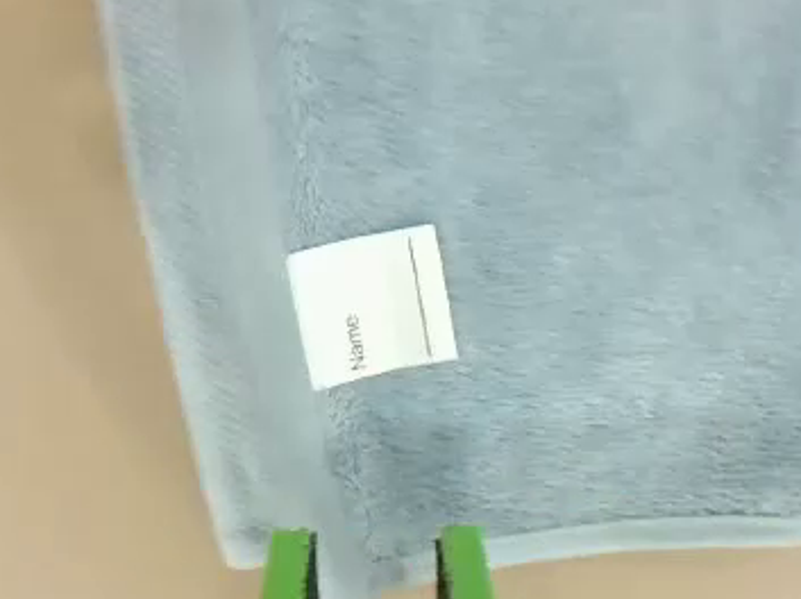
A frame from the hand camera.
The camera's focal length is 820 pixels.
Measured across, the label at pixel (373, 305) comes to 35 mm.
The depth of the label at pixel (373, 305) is 188 mm.
